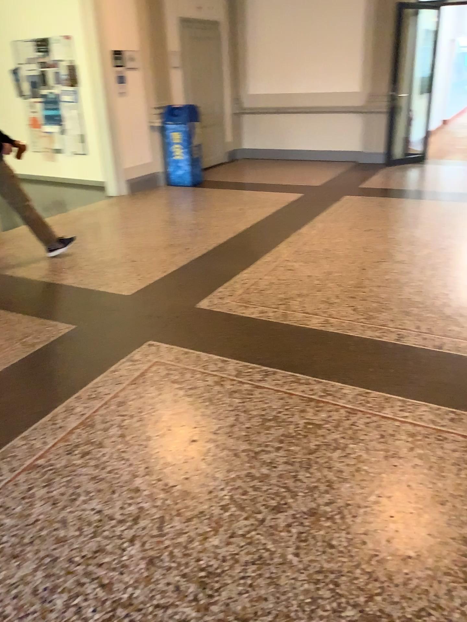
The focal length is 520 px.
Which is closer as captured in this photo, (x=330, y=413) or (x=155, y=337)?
(x=330, y=413)

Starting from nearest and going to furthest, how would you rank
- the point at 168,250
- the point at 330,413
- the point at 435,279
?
1. the point at 330,413
2. the point at 435,279
3. the point at 168,250

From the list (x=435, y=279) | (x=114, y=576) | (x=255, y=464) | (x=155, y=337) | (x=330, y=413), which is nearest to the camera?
(x=114, y=576)

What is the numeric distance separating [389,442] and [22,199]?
3.72 meters

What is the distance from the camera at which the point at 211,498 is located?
1939 mm

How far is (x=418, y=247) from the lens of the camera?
453 centimetres

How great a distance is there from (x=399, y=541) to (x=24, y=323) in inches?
106

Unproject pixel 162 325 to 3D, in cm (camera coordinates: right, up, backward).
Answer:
(-44, -14, -328)

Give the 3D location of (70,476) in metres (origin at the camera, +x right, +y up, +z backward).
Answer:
(-0.65, -0.69, -2.07)

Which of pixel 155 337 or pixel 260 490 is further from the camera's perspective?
pixel 155 337

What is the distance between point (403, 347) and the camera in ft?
9.55

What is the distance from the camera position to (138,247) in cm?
481

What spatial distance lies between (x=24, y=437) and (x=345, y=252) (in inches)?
121

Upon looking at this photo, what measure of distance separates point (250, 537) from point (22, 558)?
770 millimetres

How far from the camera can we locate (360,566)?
1648 mm

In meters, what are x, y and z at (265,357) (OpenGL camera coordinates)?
(0.18, -0.30, -2.88)

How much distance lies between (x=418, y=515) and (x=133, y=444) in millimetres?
1166

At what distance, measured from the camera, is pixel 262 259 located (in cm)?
438

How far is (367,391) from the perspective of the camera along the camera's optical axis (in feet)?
8.34

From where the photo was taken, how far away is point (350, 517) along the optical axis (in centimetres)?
183

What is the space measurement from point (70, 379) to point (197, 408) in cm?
75

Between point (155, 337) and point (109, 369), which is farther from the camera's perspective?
point (155, 337)

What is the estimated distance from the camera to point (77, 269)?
14.3 ft
